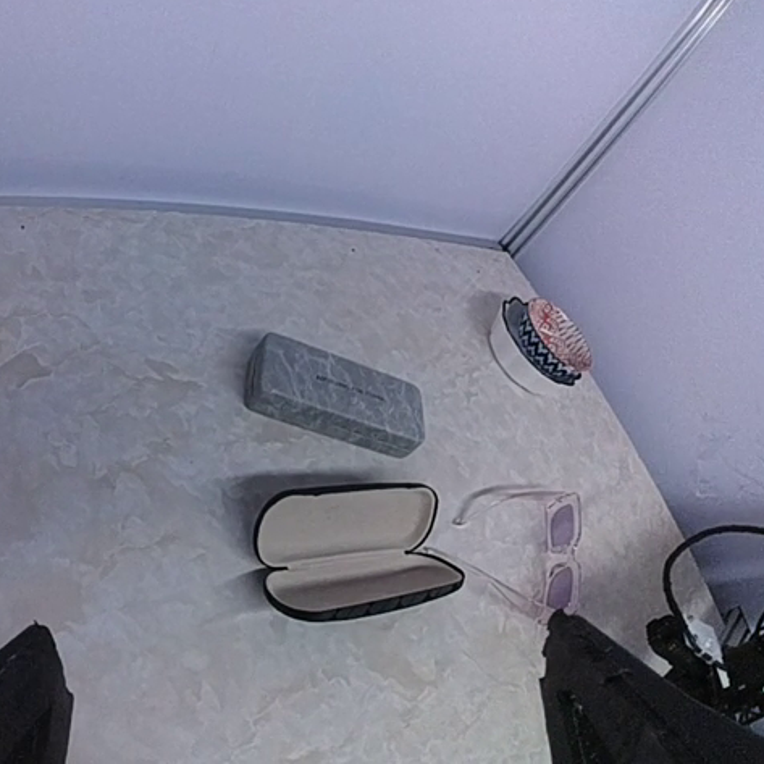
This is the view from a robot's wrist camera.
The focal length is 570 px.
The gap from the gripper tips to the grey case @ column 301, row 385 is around 14.7 in.
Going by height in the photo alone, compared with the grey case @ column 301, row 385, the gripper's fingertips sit lower.
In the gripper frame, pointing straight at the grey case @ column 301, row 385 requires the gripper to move down.
